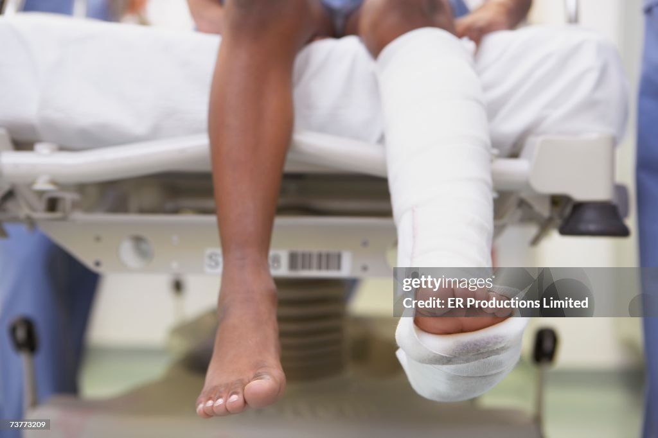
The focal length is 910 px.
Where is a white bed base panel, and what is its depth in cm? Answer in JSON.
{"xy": [204, 252], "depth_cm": 129.8}
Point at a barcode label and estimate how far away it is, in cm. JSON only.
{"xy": [293, 262], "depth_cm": 127.9}
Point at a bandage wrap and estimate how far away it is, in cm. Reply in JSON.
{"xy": [443, 201], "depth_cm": 97.1}
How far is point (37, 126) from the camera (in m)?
1.180
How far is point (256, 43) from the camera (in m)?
1.111
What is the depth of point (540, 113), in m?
1.171
